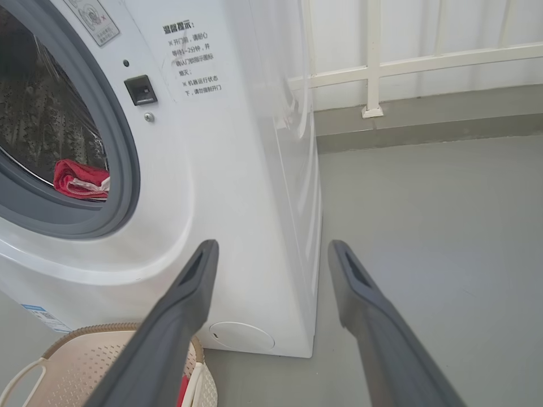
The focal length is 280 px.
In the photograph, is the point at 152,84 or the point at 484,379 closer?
the point at 152,84

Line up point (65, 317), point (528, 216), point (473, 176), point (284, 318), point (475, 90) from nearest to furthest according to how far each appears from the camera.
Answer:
point (284, 318), point (65, 317), point (528, 216), point (473, 176), point (475, 90)

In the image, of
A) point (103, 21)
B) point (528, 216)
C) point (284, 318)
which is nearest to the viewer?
point (103, 21)

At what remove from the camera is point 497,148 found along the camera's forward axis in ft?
2.748

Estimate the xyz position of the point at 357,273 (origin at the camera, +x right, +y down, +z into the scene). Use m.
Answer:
(0.025, 0.021, 0.082)

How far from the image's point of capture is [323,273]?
22.36 inches

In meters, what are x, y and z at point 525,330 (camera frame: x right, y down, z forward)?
(0.395, 0.198, 0.417)

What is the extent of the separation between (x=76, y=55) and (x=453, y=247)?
68.4 cm

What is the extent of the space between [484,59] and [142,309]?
3.804 ft

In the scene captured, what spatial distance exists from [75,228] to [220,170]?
254 mm

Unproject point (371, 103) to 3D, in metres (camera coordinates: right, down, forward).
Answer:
(0.346, -0.345, 0.953)

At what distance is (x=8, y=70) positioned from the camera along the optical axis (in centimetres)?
44.8

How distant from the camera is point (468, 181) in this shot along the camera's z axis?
2.418 feet

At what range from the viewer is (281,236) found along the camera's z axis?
271 mm

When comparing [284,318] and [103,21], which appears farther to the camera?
[284,318]

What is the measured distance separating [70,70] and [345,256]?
0.860 feet

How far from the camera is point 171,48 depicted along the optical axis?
182mm

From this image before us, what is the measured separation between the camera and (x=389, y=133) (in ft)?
3.006

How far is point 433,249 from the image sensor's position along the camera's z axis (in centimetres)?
58.4

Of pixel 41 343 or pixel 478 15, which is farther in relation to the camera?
pixel 478 15

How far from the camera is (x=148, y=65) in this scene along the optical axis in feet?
0.680

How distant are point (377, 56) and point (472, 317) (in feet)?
2.547

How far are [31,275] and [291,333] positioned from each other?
41.9 centimetres
